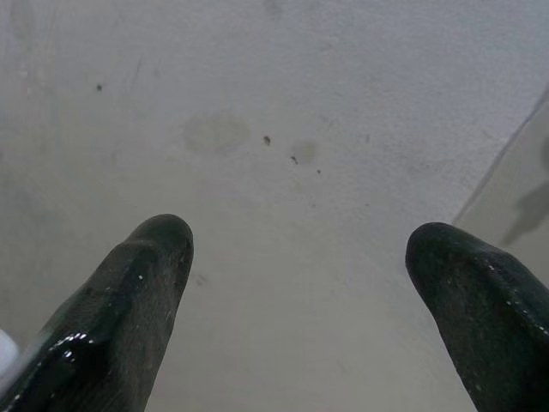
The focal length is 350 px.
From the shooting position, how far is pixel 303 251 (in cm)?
34.4

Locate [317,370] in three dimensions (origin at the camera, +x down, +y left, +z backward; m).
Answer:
(0.174, -0.044, -0.367)

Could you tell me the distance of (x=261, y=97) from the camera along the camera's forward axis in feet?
1.080

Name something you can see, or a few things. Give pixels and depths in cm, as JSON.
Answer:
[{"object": "pale grey wall", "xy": [283, 103], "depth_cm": 32.2}]

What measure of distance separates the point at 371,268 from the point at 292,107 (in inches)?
6.44

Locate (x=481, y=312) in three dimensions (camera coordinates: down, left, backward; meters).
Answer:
(0.022, -0.042, -0.071)

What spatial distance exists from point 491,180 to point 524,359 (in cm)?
24.7

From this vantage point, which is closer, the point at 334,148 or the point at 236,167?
the point at 334,148

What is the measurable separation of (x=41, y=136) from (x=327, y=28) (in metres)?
0.393

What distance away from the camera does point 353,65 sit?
29.2 centimetres

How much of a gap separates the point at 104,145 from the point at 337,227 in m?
0.294

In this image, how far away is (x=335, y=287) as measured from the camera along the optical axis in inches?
13.35

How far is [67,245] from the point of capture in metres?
0.481

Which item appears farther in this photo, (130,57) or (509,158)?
(130,57)

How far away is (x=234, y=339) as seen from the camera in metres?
0.400

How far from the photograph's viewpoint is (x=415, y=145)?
0.937ft

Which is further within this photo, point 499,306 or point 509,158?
point 509,158

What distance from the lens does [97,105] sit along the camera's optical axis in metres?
0.410
